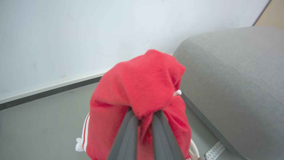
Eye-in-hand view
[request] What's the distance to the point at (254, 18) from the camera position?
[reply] 109.7 centimeters
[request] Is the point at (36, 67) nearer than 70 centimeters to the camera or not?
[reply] yep
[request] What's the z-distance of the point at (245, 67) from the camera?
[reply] 34.4 centimeters
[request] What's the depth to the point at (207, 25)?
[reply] 82.1 centimeters
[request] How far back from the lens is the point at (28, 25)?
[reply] 36.5 centimeters
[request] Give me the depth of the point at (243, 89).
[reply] 32.8 centimeters
